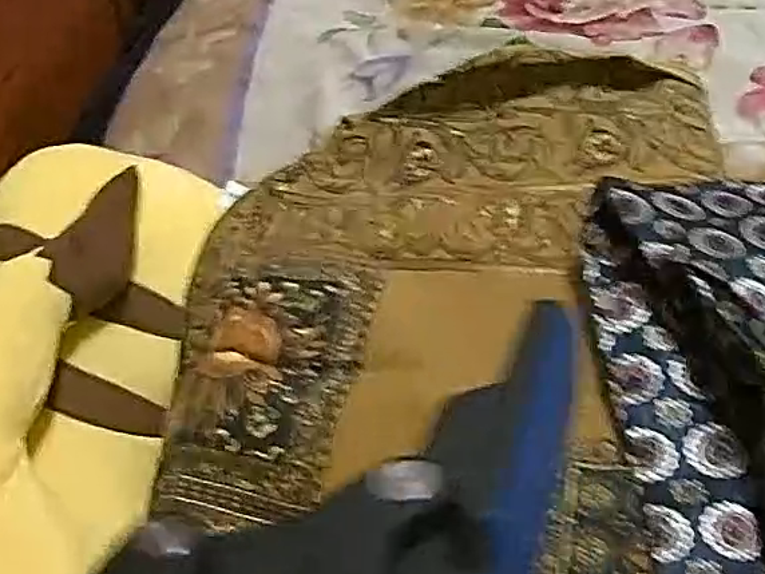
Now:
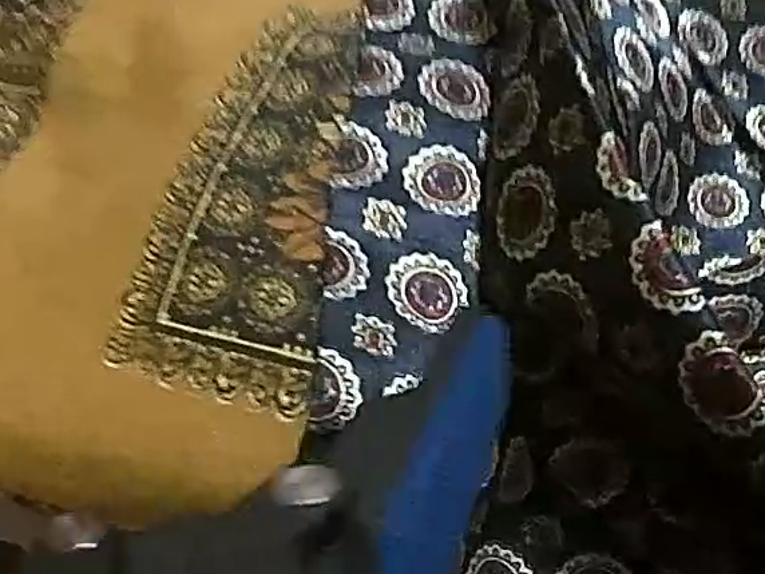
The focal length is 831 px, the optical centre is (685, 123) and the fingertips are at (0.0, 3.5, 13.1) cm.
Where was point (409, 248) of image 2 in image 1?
out of view
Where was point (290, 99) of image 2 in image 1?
[595, 562]
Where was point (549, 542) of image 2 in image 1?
out of view
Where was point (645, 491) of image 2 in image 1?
out of view
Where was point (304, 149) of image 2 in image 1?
out of view
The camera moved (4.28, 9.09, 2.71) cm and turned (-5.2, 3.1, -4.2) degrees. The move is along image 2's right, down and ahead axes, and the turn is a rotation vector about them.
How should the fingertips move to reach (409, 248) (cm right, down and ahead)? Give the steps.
Match in image 1: out of view, so can't triangulate
Depth by eye ≈ 14.0 cm
Right of the camera ≈ -4.9 cm
Down from the camera ≈ 2.2 cm
From the fingertips = (right, down, depth) − fingertips = (-4.9, 2.2, 14.0) − (0.0, 3.5, 13.1) = (-4.9, -1.3, 0.9) cm
Would the fingertips close on that exact spot? maybe
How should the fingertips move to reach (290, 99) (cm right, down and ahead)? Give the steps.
Match in image 1: (595, 562)
Lens distortion: too large to triangulate
Depth by eye ≈ 15.8 cm
Right of the camera ≈ -8.2 cm
Down from the camera ≈ -0.5 cm
From the fingertips = (right, down, depth) − fingertips = (-8.2, -0.5, 15.8) − (0.0, 3.5, 13.1) = (-8.2, -4.0, 2.7) cm
Would the fingertips close on that exact spot? no
